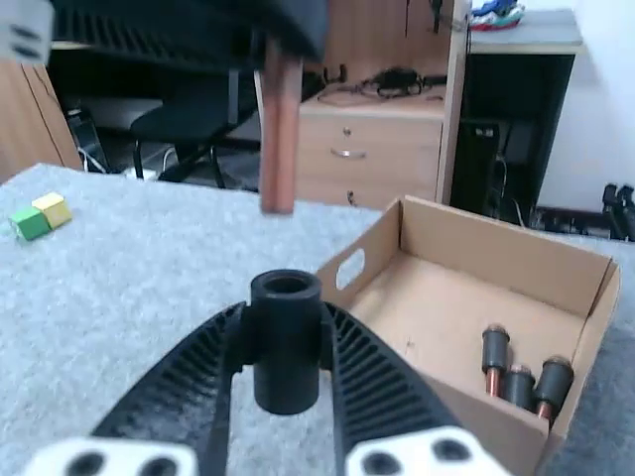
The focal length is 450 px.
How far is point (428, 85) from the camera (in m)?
1.233
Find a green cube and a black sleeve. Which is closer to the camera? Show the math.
Green cube: at (38, 215), depth ~ 57.3 cm
Black sleeve: at (287, 322), depth ~ 12.2 cm
Compare the depths: 12.2 < 57.3
Answer: black sleeve
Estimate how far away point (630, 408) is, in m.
0.304
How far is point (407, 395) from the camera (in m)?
0.093
